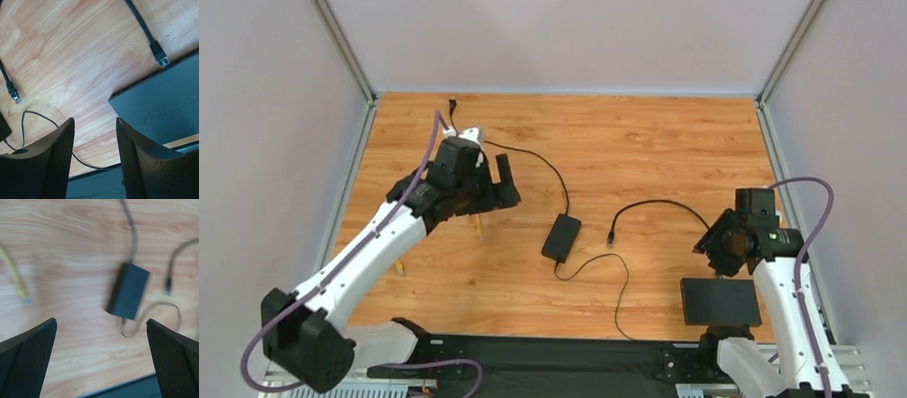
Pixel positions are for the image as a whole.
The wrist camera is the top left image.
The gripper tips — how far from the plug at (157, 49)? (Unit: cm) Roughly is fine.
11 cm

